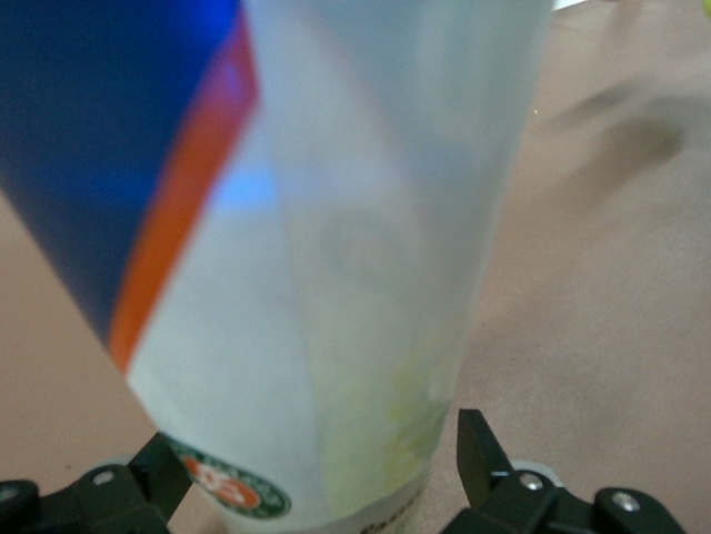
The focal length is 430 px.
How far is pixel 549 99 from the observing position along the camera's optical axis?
50.3 cm

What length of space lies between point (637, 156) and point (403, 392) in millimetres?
438

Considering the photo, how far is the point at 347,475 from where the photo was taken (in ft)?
0.261

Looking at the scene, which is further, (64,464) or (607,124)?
(607,124)

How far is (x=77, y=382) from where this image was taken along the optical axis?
0.767ft

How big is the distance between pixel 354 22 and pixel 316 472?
0.069 m

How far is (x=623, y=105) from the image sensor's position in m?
0.489

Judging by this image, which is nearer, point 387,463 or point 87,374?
point 387,463

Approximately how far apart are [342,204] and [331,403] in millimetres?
30

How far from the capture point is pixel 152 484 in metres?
0.115

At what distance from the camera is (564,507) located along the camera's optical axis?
0.331 feet

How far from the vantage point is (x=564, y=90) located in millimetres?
522

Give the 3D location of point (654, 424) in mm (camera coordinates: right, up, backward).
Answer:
(146, -76, -211)

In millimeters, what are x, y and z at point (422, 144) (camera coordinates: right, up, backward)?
(17, 34, -114)

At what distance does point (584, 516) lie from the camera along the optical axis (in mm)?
100

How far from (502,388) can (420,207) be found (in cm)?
13.9

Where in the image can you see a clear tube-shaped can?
(334, 279)

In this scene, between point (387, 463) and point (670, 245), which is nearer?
point (387, 463)
